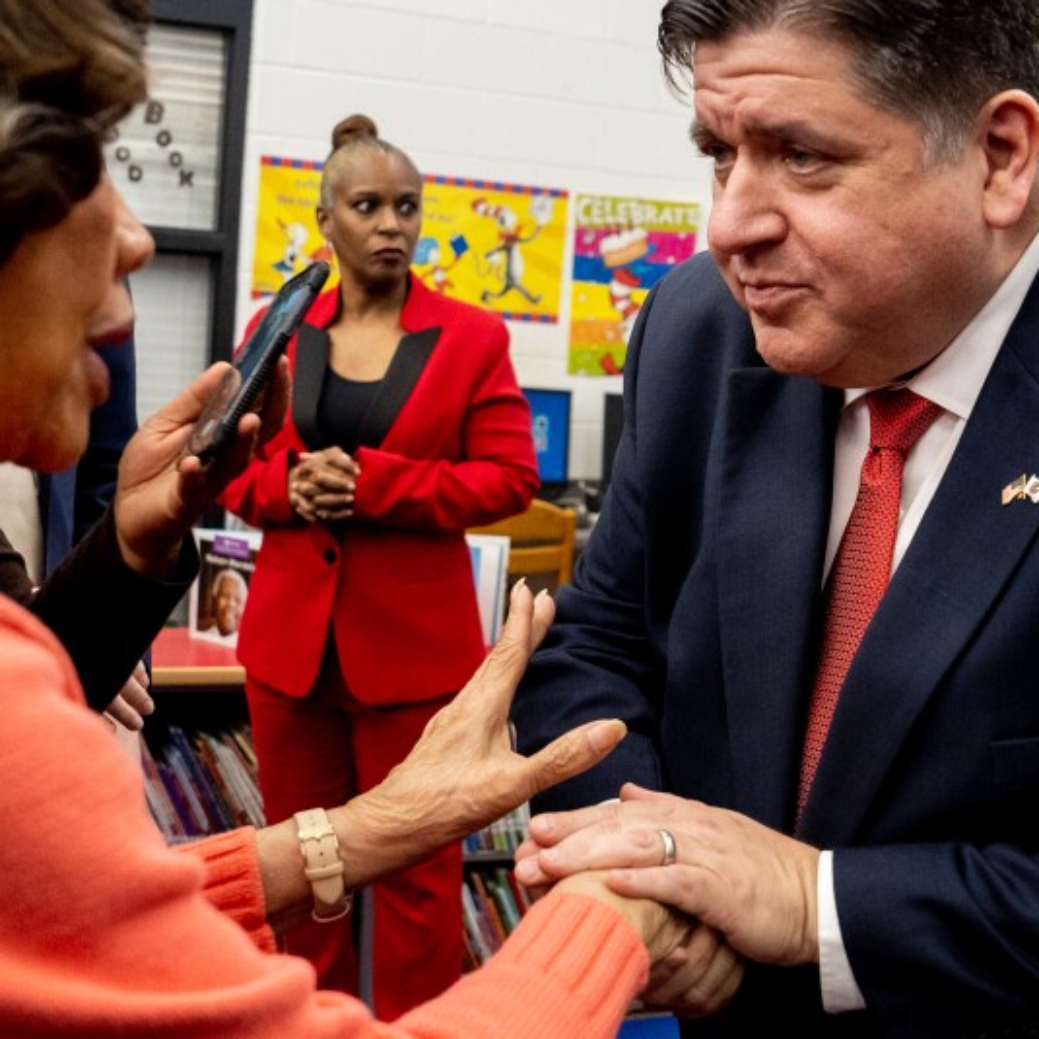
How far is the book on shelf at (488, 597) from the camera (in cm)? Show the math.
Edges: (489, 534), (489, 648)
Physical size ≈ 26.7 cm
Apparent size = 648 − 534 = 114 px
Focal length ≈ 1520 px
Distance = focal length × physical size ÷ apparent size = 1520 × 26.7 ÷ 114 = 356.0 cm
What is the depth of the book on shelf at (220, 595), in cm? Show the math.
Edges: (228, 530), (218, 643)
Physical size ≈ 27.2 cm
Apparent size = √((228 − 218)² + (643 − 530)²) = 113 px
Distance = focal length × physical size ÷ apparent size = 1520 × 27.2 ÷ 113 = 365.9 cm
